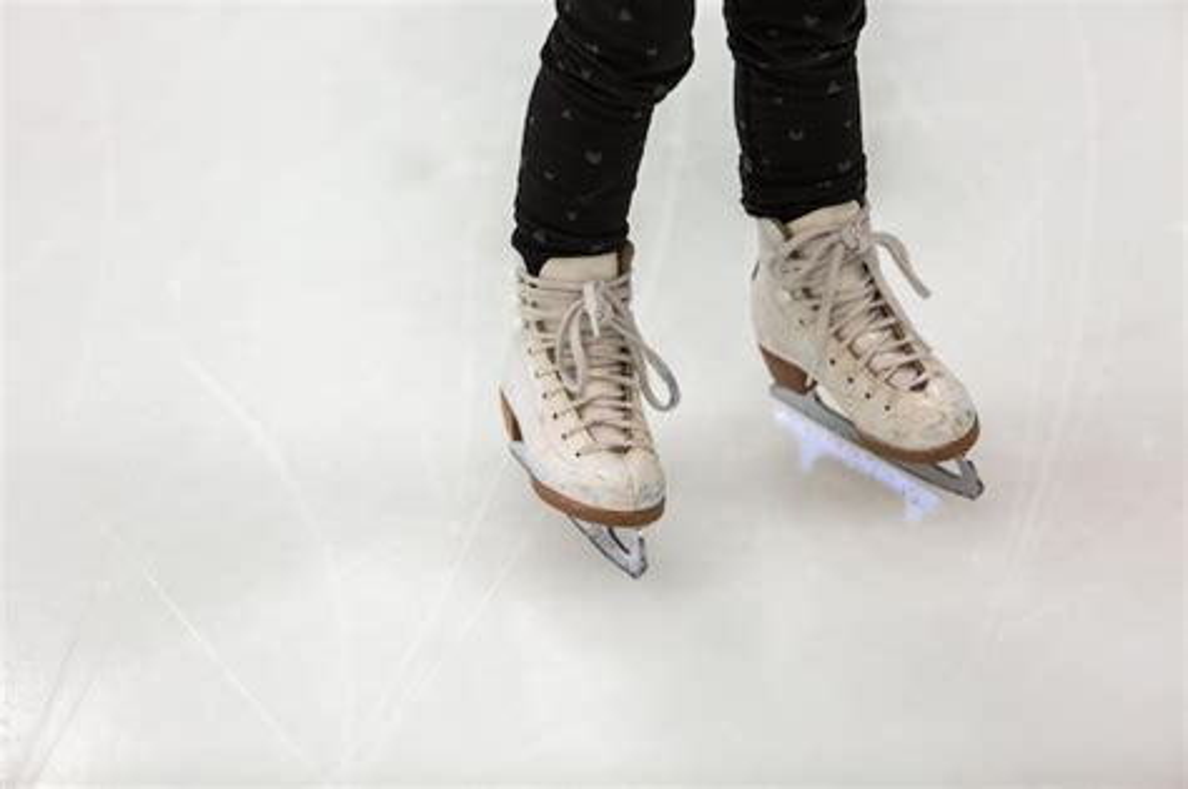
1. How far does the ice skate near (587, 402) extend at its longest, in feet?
0.9 ft
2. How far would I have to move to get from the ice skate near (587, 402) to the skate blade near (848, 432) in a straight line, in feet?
0.9 ft
